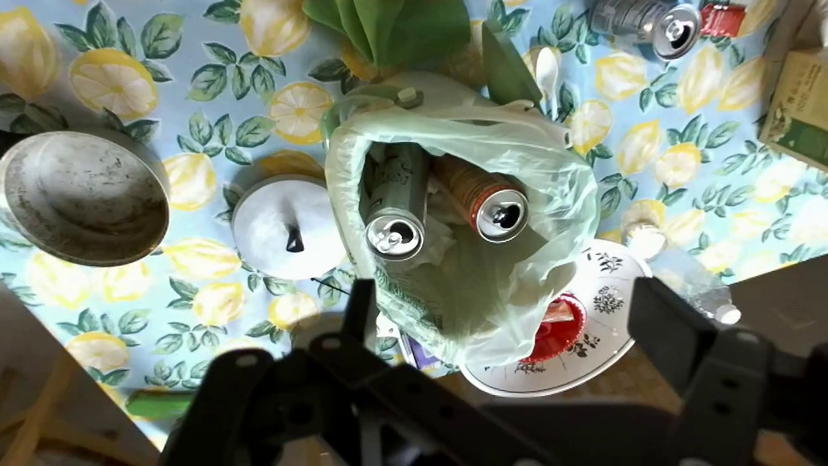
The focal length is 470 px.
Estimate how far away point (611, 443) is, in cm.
8.5
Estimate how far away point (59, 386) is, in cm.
134.6
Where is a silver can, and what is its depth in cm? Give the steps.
Location: (654, 26)
Edge pixels: (592, 30), (700, 30)
Apparent span = 700 - 592 = 108 px
Physical span ≈ 11.9 cm
Depth = focal length × physical span / apparent span = 470 × 11.9 / 108 = 51.8 cm
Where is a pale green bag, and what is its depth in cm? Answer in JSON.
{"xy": [467, 303], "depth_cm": 53.2}
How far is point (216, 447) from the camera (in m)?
0.082
